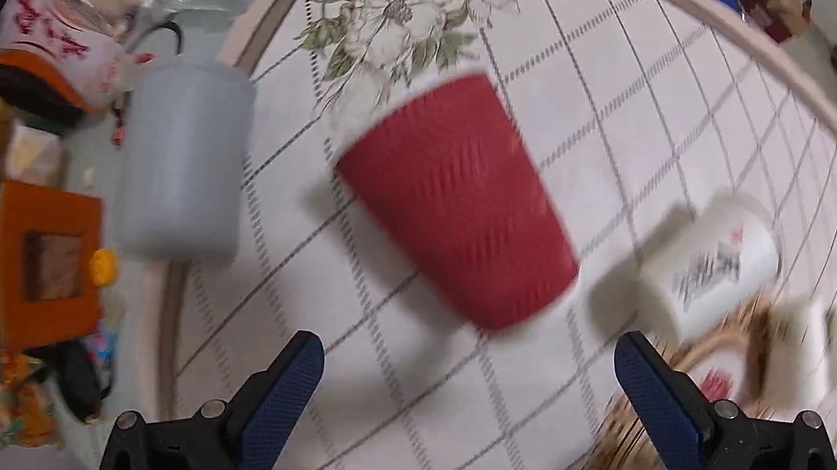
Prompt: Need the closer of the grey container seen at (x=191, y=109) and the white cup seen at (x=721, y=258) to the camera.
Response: The grey container sits closer.

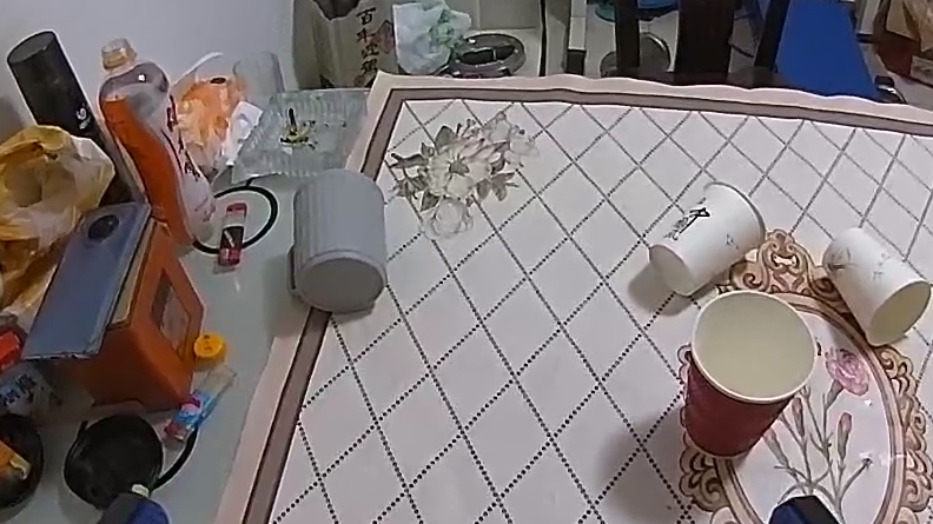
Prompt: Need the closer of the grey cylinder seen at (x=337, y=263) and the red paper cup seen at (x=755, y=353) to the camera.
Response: The red paper cup sits closer.

